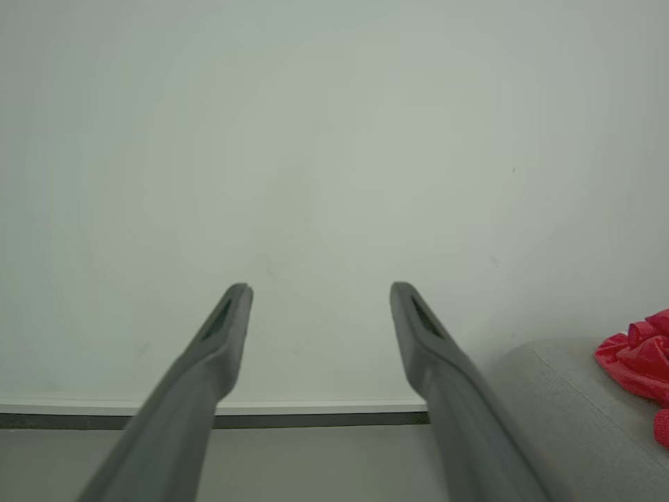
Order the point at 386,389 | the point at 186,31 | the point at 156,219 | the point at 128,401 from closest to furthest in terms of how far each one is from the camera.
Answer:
the point at 186,31, the point at 156,219, the point at 128,401, the point at 386,389

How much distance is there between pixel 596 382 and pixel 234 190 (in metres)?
0.607

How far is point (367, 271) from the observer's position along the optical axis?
621 millimetres

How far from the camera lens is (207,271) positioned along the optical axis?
0.549 metres

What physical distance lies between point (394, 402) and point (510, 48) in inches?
27.39

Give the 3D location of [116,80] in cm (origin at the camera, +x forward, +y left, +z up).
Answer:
(43.2, 28.8, 22.6)

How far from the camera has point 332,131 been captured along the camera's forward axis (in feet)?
1.713

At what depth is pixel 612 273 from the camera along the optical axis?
30.09 inches

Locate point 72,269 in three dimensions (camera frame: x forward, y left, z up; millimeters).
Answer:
(495, 407, -28)

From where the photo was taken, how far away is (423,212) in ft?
1.986

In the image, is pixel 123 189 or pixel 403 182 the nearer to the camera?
pixel 123 189

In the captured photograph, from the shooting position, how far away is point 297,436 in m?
0.692

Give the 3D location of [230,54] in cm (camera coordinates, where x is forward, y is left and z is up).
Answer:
(45.6, 14.0, 26.5)

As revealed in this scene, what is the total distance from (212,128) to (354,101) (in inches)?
8.31

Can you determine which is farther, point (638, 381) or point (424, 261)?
point (424, 261)

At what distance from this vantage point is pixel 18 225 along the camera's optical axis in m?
0.456

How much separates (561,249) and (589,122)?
24.0cm

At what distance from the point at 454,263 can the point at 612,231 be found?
1.163 feet

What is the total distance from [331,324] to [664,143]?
72.8cm

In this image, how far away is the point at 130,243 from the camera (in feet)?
1.656

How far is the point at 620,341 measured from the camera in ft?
1.785

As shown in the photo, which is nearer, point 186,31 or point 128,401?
point 186,31

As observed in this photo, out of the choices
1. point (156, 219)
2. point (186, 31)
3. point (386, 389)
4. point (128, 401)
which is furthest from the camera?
point (386, 389)
